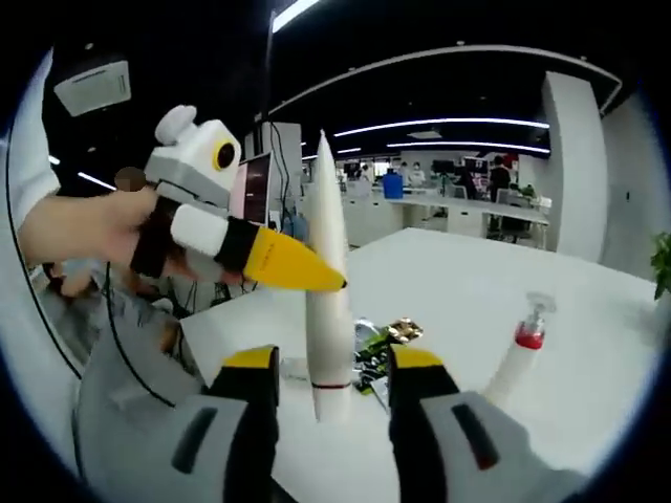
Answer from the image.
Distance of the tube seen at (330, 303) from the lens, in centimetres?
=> 12.0 centimetres
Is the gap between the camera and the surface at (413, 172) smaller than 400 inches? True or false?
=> true
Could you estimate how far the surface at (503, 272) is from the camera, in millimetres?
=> 552 millimetres
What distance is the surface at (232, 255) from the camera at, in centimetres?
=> 10.6 centimetres
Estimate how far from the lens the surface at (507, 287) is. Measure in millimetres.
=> 469 millimetres
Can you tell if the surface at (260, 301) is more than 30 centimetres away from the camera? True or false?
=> true
